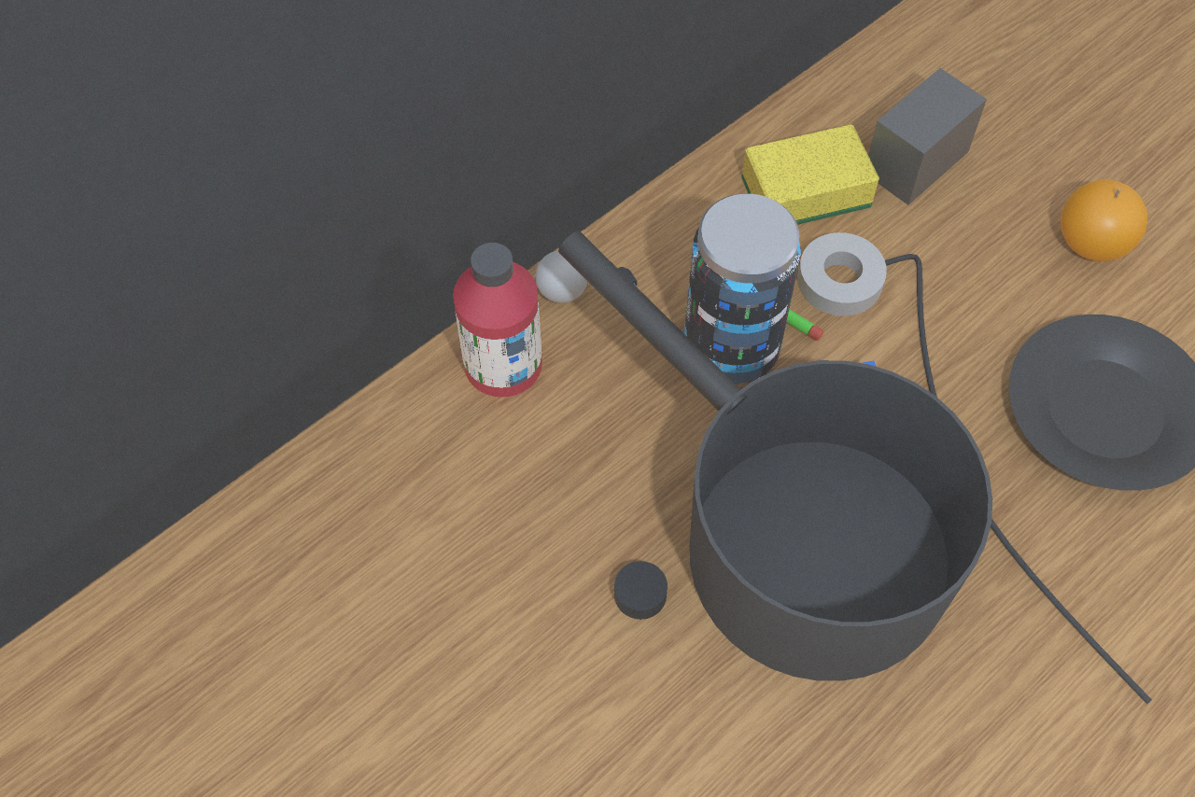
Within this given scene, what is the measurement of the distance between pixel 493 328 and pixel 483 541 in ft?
0.527

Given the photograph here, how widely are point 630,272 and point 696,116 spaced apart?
0.721m

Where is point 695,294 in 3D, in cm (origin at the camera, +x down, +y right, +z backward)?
(-7.7, 7.3, -105.0)

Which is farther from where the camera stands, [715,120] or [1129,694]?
[715,120]

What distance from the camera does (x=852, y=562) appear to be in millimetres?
1044

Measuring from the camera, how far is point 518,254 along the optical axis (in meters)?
1.748

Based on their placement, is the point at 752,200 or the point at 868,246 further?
the point at 868,246

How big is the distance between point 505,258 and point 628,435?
182mm

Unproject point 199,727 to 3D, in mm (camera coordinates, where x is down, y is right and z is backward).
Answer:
(230, -278, -986)

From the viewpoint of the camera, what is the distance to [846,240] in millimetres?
1173

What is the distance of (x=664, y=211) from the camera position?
1.212 m

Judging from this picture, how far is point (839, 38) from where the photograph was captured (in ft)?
6.458

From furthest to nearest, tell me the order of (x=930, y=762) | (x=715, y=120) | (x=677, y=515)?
1. (x=715, y=120)
2. (x=677, y=515)
3. (x=930, y=762)

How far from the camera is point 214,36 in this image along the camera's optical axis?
115.8cm

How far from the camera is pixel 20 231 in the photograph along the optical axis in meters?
1.154

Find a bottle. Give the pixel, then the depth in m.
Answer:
(499, 323), 1.032 m

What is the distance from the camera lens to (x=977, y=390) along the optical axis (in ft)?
3.683

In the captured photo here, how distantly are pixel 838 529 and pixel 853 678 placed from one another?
4.51 inches

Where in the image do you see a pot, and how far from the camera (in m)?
[819,501], 1.069 m
